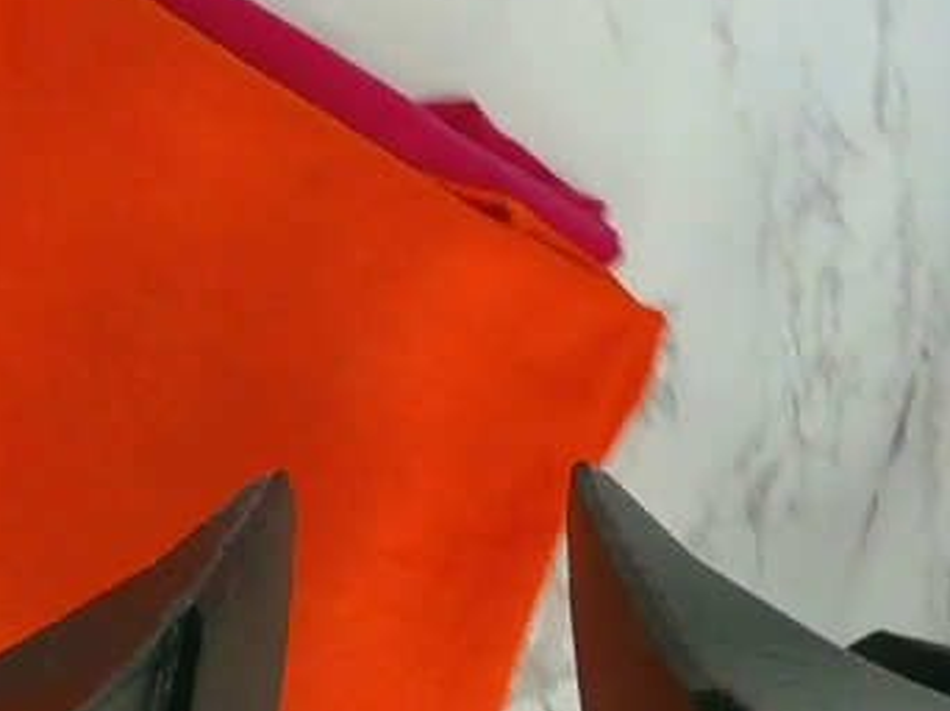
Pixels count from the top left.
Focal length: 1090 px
Query: Would the test x > width / 2 evaluate to true for the orange t-shirt seen at column 62, row 331?
Result: No.
Query: With x growing to the right, is centre_x minus the orange t-shirt seen at column 62, row 331's x greater than zero?
Result: Yes.
